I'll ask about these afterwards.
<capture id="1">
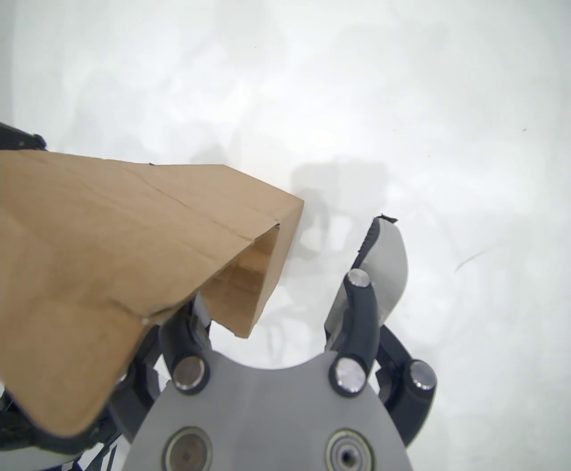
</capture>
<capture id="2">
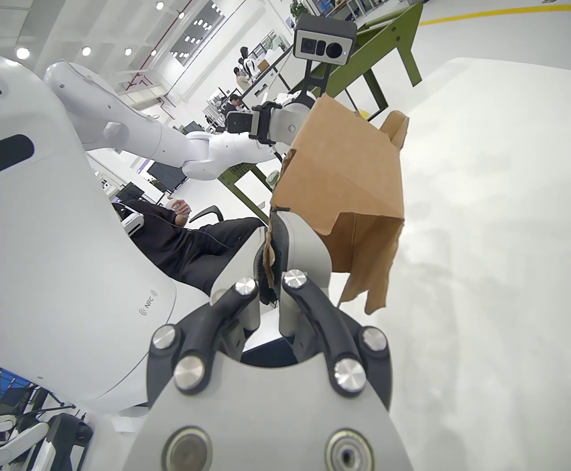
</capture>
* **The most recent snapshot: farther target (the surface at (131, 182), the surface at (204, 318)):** The surface at (131, 182).
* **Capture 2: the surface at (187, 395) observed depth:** 54 mm.
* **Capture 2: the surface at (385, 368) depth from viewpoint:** 62 mm.
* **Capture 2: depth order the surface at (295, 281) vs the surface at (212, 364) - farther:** The surface at (295, 281).
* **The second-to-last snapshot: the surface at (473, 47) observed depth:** 117 mm.
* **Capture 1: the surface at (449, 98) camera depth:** 130 mm.
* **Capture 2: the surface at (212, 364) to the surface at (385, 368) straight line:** 51 mm.
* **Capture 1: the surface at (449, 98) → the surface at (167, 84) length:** 220 mm.
